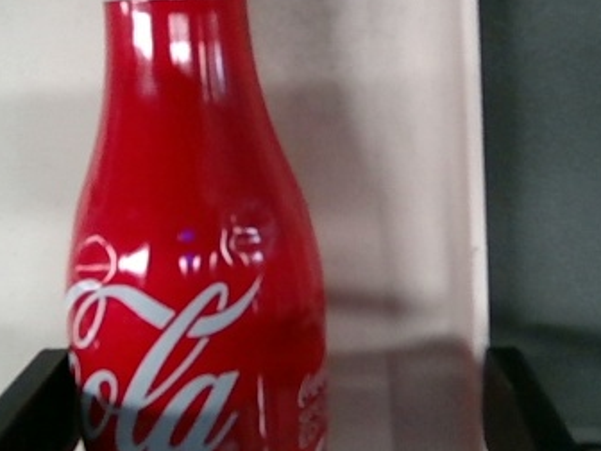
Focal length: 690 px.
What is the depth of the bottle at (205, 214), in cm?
12.7
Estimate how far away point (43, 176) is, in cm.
18.2
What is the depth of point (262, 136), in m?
0.129
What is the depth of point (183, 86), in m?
0.122
